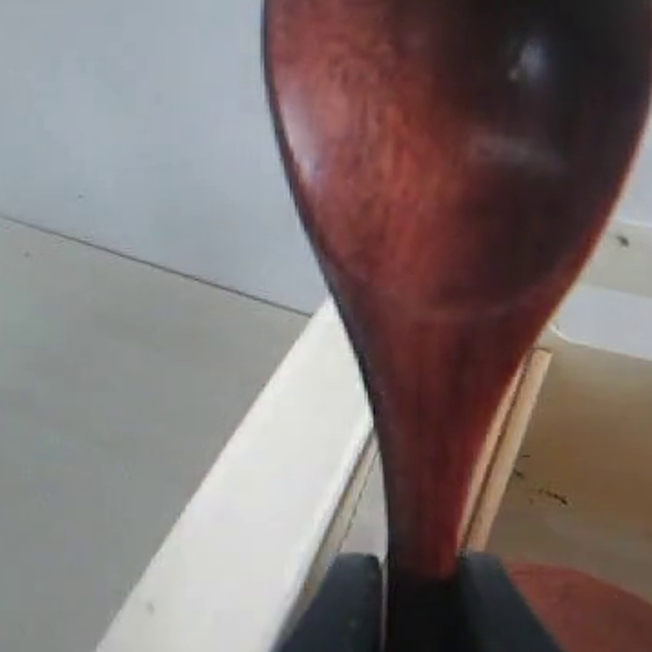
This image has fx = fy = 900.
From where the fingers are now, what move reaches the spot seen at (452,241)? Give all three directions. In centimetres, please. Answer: 0.3 cm right, 5.3 cm up, 0.7 cm back.
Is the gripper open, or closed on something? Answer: Closed on something
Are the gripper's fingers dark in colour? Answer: Yes, they are dark
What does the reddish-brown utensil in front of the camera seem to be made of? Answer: It seems to be made of polished wood.
